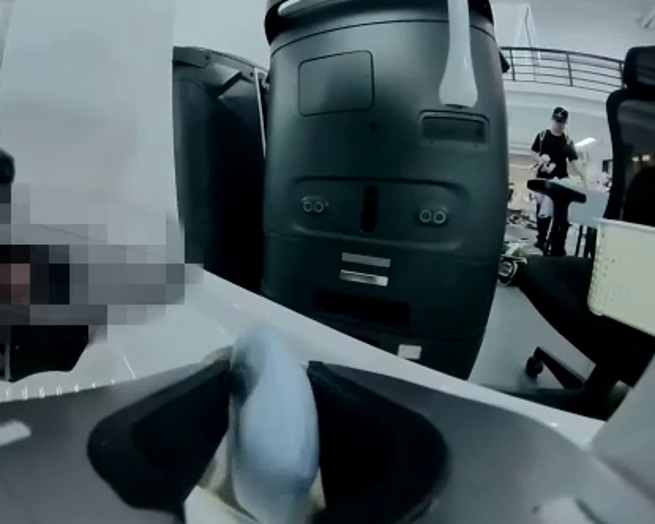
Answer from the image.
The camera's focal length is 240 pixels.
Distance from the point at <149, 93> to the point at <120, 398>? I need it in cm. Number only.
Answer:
37.5
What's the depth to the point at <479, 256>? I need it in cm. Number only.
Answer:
43.1
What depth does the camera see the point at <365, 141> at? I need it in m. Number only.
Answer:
0.415
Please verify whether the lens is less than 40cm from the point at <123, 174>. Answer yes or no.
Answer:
Yes.
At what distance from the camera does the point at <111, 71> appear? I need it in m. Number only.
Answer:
0.168
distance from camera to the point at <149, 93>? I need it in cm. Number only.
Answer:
22.3
